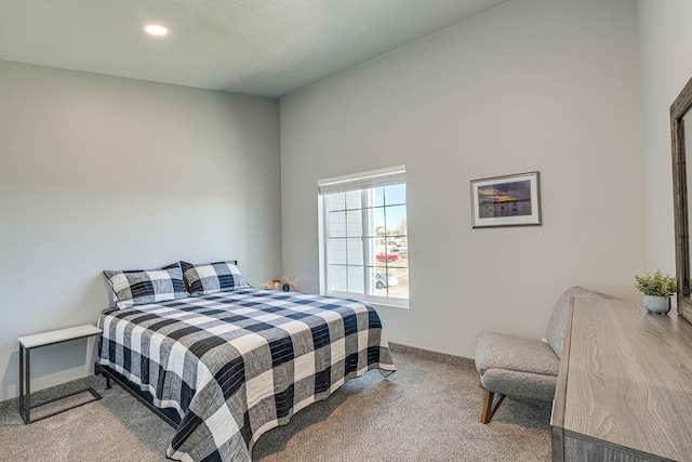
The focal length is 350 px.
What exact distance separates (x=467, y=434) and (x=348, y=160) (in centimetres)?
283

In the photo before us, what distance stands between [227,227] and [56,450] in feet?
8.08

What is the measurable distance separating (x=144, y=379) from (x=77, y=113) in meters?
2.44

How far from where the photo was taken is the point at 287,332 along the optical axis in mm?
2209

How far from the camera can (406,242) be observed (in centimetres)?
354

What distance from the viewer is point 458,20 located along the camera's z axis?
119 inches

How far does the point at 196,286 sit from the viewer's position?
3.52 meters

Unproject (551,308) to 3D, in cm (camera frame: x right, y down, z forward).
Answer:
(158, 60, 266)

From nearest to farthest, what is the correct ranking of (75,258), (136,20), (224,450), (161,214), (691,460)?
(691,460) < (224,450) < (136,20) < (75,258) < (161,214)

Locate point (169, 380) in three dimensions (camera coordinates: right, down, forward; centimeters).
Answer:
(-104, 88, 205)

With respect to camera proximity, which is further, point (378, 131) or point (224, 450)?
point (378, 131)

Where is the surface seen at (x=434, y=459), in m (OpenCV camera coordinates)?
(0.48, 1.25, 1.90)

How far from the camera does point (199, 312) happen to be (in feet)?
8.87

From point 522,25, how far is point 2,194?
4.32 m

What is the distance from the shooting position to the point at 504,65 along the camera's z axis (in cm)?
286

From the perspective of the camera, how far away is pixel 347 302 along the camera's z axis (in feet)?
9.60

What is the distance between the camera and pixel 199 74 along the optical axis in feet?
11.6

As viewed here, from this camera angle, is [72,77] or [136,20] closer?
[136,20]

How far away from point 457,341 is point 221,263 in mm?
2599

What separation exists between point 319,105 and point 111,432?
365 cm

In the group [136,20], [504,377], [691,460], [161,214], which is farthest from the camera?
[161,214]

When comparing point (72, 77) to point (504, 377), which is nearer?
point (504, 377)

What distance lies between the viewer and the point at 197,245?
12.6ft
